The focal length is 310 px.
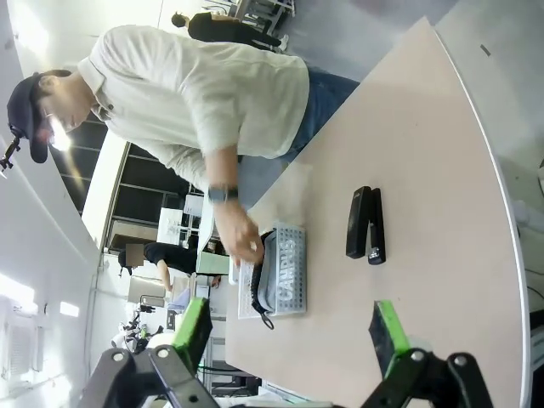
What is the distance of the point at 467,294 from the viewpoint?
11.45 inches

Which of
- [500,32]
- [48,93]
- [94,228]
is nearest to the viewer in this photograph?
[48,93]

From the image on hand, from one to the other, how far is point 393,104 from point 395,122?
0.04 meters

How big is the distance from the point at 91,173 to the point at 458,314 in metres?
7.15

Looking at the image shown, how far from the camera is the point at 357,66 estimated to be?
212.1 centimetres

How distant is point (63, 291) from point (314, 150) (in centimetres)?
428.4

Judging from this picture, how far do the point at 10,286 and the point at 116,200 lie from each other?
454.8 centimetres

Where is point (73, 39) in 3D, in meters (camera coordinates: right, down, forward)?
(-2.826, -2.429, 3.243)

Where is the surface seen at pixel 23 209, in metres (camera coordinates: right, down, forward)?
(-2.430, -0.008, 2.310)

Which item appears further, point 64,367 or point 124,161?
point 124,161

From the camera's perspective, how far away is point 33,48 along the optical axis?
272.1cm

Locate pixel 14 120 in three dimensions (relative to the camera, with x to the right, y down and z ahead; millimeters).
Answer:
(-679, -238, 582)

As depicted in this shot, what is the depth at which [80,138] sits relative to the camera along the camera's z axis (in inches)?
217.86

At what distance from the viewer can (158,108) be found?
73.6 cm

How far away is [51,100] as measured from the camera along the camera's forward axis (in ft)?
2.03

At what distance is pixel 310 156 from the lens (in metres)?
0.75

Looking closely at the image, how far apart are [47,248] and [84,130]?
3491 millimetres

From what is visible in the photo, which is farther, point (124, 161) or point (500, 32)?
point (124, 161)

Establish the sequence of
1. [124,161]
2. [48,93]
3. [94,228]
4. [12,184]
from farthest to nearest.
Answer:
[124,161], [94,228], [12,184], [48,93]

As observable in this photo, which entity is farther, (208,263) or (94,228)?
(94,228)

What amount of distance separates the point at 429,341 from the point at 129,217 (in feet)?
22.81

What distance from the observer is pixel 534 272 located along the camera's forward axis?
0.78 metres

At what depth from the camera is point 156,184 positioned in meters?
6.57
